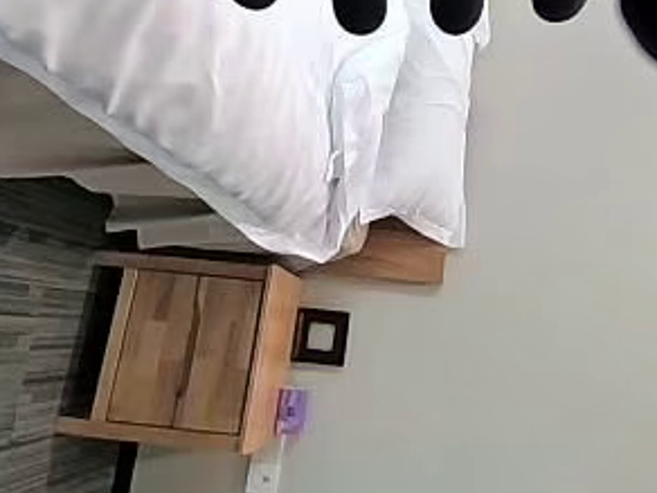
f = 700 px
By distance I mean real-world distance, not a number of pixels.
Length of the straight line joining point x=538, y=93 and point x=221, y=282? Approx. 0.84 metres
is the camera less than 2.5 metres away from point x=538, y=93
(Y/N) Y
What's the distance from my viewpoint to point x=500, y=415? Approx. 1.55 metres
What depth does the camera see point x=48, y=327 at? Approx. 1.38 metres
